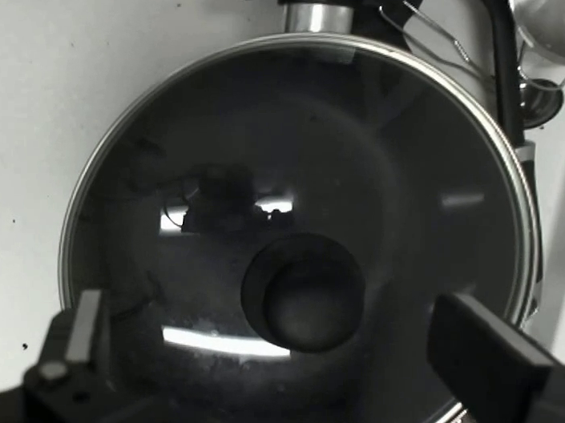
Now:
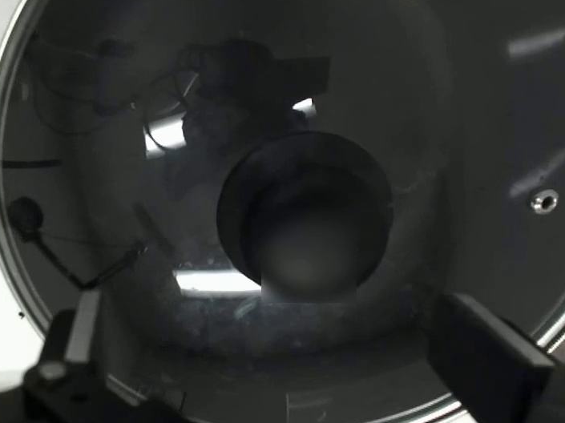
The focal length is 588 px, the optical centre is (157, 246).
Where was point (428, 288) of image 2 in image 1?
[368, 370]
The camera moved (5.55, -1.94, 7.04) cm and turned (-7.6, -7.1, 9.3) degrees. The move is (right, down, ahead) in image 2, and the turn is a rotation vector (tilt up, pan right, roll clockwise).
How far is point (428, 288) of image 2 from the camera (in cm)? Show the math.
Match in image 1: (368, 370)
Lens distortion: small
With the camera's turn undone = (368, 370) rotated by (7.6, 7.1, -9.3) degrees = (462, 252)
Parallax in y = 252 - 288 = -36 px
Pixels from centre = 252 - 246 = 6 px
Depth = (focal length * move down - pixels from centre * move ahead) / parallax = (588 * (-1.94) - 6 * 7.04) / (-36) = (-1140.72 - 42.24) / (-36) = -1182.96 / (-36) = 32.9 cm
